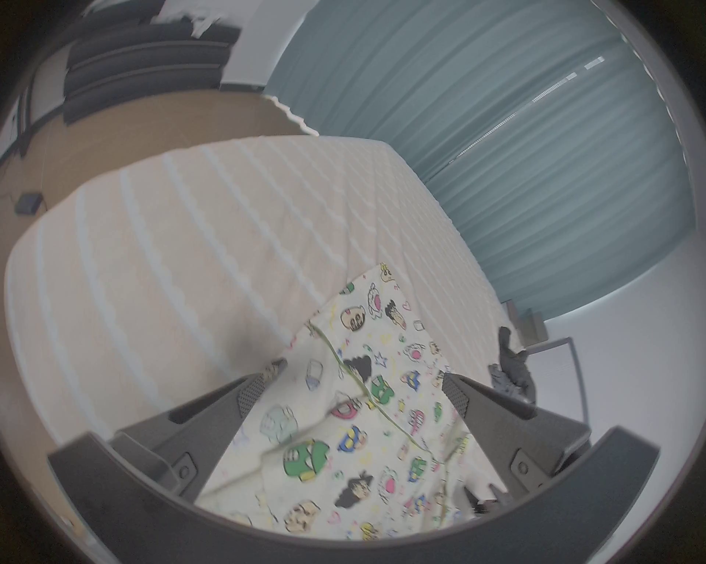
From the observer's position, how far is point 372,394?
258 millimetres

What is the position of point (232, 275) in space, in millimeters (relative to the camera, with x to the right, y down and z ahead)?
(-148, -7, 212)

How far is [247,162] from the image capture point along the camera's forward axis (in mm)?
300

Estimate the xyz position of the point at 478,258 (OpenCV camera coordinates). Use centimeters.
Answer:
(101.4, -18.4, 135.1)

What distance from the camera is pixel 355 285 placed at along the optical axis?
324 millimetres

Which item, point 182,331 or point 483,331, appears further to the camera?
point 483,331

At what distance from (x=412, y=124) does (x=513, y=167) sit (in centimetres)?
72.4

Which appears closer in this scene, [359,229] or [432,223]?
[359,229]

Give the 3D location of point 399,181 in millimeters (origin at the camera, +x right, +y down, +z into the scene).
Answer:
(199, -427, 739)

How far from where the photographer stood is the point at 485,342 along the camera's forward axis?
667mm

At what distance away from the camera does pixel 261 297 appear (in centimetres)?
22.6

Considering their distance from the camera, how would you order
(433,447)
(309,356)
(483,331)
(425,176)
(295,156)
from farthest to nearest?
(425,176)
(483,331)
(295,156)
(433,447)
(309,356)

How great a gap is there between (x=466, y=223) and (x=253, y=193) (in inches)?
56.21

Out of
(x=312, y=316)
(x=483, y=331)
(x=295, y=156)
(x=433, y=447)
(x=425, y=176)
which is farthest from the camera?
(x=425, y=176)

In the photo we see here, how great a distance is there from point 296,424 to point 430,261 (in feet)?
1.856

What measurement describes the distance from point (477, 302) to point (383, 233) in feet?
2.022

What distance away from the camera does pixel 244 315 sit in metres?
0.203

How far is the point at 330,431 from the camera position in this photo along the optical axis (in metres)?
0.199

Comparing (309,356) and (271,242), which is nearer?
(309,356)

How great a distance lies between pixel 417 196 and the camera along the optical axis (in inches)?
31.59

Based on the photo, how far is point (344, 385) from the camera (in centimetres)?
23.7

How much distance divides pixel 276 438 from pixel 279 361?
0.089 metres

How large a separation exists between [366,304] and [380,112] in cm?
144.5
